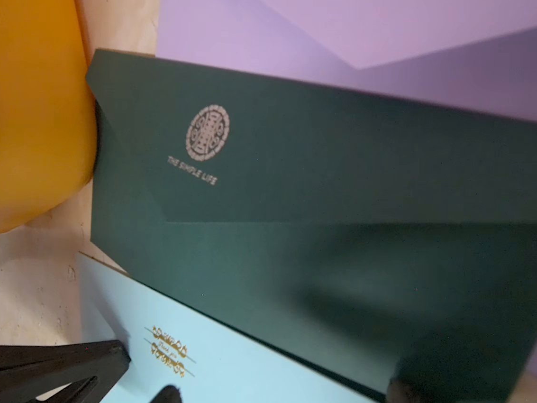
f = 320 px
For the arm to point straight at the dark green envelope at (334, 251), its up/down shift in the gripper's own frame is 1.3 inches up.
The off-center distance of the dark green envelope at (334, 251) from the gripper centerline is 0.6 inches right.
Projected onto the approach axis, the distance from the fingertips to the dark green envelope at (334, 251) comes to 1.0 inches.
